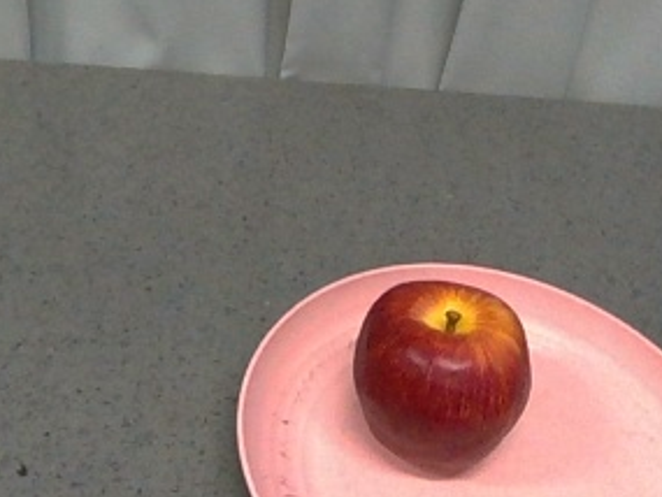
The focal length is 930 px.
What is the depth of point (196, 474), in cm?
42.3
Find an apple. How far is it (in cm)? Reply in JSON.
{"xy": [442, 365], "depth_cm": 39.1}
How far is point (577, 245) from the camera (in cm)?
58.7
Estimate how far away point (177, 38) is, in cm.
74.0
